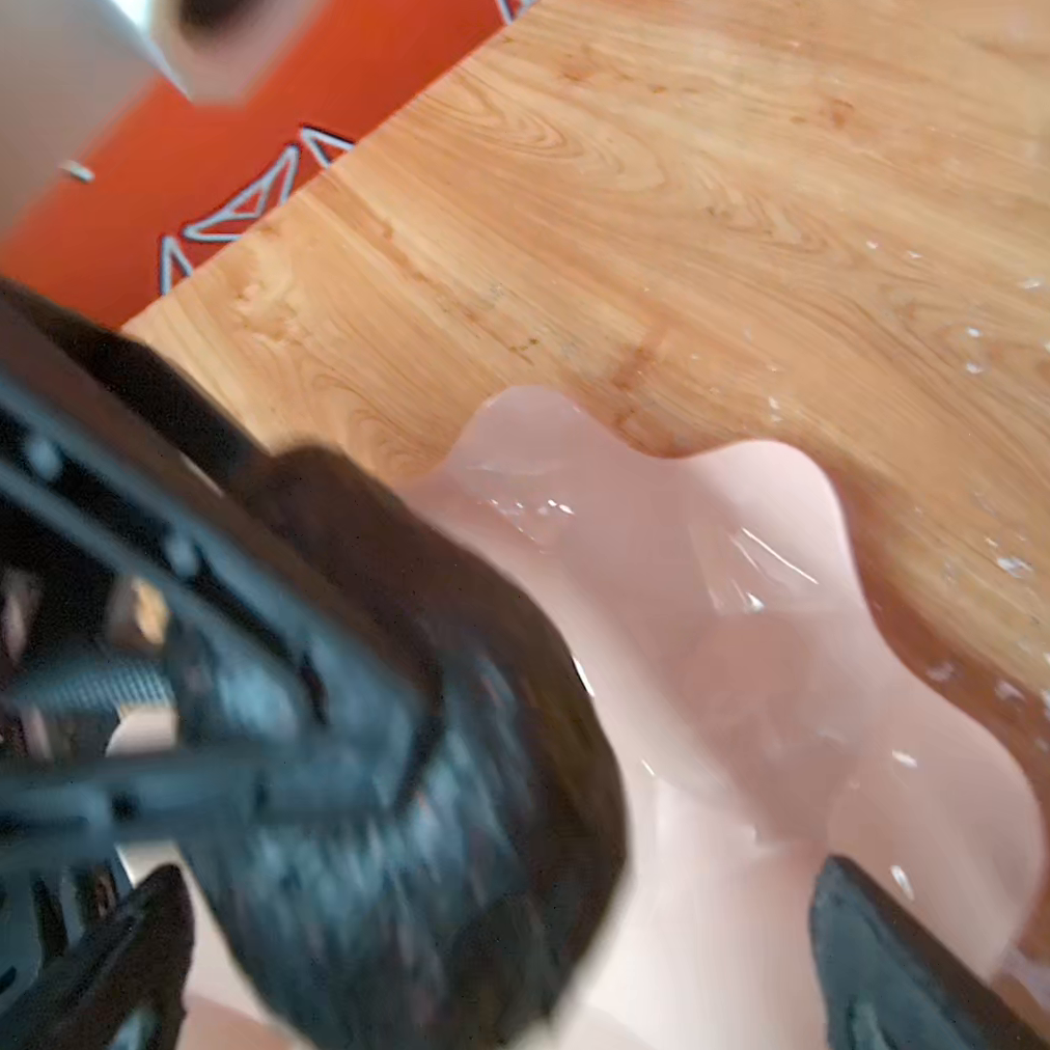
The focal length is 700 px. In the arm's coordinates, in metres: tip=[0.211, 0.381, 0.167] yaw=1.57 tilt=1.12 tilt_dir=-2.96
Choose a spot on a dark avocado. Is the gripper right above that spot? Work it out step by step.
Dark avocado: at (426, 811)
Spot straight below the gripper: (495, 894)
Gap right in the image ≈ 0.002 m
Gap up in the image ≈ 0.005 m
Image right, in the arm's axes = (cos(yaw), sin(yaw)) = (cos(1.57), sin(1.57)) = (0.001, 1.000)
Image up, in the arm's axes = (-sin(yaw), cos(yaw)) = (-1.000, 0.001)
Move = gap right · image right + gap up · image up = 0.002 · (0.001, 1.000) + 0.005 · (-1.000, 0.001) = (-0.005, 0.002) m
New position = tip + move = (0.211, 0.381) + (-0.005, 0.002) = (0.206, 0.383) m
Length of the move = √((-0.005)² + 0.002²) = 0.005 m
Lined up (within 0.02 m)? 0.005 < 0.02, so yes
